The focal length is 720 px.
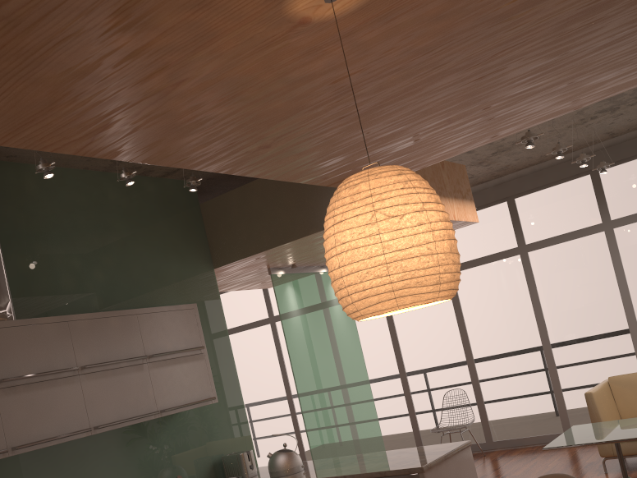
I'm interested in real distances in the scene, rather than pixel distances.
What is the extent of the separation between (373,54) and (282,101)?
1.53 ft

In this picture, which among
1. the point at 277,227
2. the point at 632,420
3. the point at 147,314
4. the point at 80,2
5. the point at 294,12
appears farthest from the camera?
the point at 632,420

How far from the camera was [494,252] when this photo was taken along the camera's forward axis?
938 centimetres

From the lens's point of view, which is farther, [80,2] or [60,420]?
[60,420]

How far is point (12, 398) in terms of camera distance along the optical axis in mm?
3884

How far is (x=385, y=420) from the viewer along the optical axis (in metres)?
10.2

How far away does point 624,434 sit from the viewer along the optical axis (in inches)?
223

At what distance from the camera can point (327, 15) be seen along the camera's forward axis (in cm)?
255

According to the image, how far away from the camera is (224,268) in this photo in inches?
247

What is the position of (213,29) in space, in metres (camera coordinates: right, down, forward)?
(-0.34, -0.68, 2.45)

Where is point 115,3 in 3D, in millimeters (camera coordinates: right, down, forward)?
(-583, -669, 2152)

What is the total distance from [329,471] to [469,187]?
3368mm

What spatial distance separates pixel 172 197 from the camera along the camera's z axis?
6005mm

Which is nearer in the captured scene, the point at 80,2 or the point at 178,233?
the point at 80,2

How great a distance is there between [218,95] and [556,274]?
6.88 metres

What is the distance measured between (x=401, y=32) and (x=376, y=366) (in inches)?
311

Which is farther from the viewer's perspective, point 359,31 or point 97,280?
point 97,280

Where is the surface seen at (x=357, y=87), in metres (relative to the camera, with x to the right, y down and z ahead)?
(0.17, -0.66, 3.28)

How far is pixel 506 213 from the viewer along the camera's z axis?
30.5 feet

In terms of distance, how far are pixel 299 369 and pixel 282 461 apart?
5.61 feet

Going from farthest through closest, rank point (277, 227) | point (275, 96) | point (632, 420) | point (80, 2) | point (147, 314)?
point (632, 420)
point (277, 227)
point (147, 314)
point (275, 96)
point (80, 2)

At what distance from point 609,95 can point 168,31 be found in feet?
9.78

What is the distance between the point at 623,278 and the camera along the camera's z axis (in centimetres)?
852
